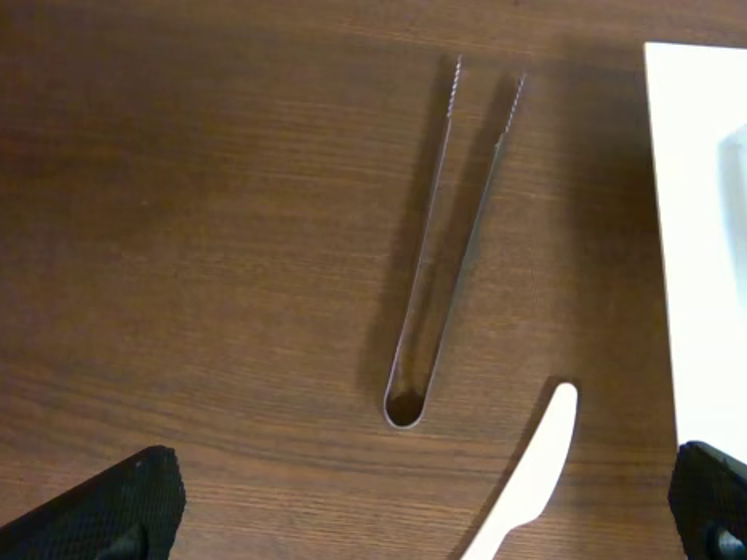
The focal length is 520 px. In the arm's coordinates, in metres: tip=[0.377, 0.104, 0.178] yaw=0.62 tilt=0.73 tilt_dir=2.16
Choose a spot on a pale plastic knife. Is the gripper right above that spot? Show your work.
Pale plastic knife: pixel (530, 487)
Going straight down, the gripper lands at: (419, 447)
Gap right in the picture ≈ 0.058 m
Gap up in the picture ≈ -0.020 m
Picture right, in the arm's axes = (cos(yaw), sin(yaw)) = (cos(0.62), sin(0.62)) = (0.814, 0.581)
Picture up, in the arm's axes = (-sin(yaw), cos(yaw)) = (-0.581, 0.814)
Move = gap right × picture right + gap up × picture up = 0.058 × (0.814, 0.581) + (-0.020) × (-0.581, 0.814) = (0.059, 0.017) m
Goal = tip + move = (0.377, 0.104) + (0.059, 0.017) = (0.436, 0.121) m
Distance to move = √(0.059² + 0.017²) = 0.061 m
Lined up (within 0.02 m)? 0.061 ≥ 0.02, so no
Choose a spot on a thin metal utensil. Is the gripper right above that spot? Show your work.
Thin metal utensil: pixel (469, 256)
Going straight down, the gripper lands at: (419, 447)
Gap right in the picture ≈ 0.028 m
Gap up in the picture ≈ 0.108 m
Picture right, in the arm's axes = (cos(yaw), sin(yaw)) = (cos(0.62), sin(0.62)) = (0.814, 0.581)
Picture up, in the arm's axes = (-sin(yaw), cos(yaw)) = (-0.581, 0.814)
Move = gap right × picture right + gap up × picture up = 0.028 × (0.814, 0.581) + 0.108 × (-0.581, 0.814) = (-0.040, 0.104) m
Goal = tip + move = (0.377, 0.104) + (-0.040, 0.104) = (0.337, 0.208) m
Distance to move = √((-0.040)² + 0.104²) = 0.111 m
Lined up (within 0.02 m)? 0.111 ≥ 0.02, so no
